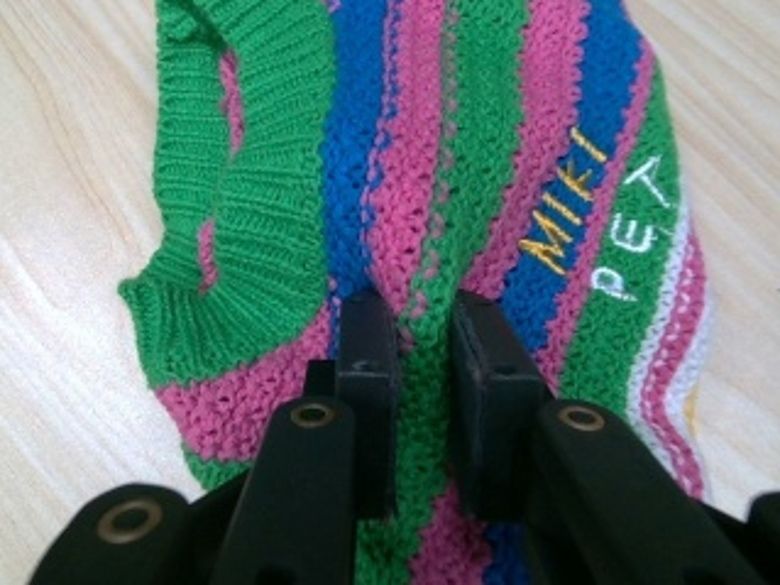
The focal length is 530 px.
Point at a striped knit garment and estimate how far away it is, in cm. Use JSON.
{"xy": [416, 145], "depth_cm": 10.1}
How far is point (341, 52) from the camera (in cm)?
11.7
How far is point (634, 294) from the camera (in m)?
0.119
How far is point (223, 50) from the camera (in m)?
0.146
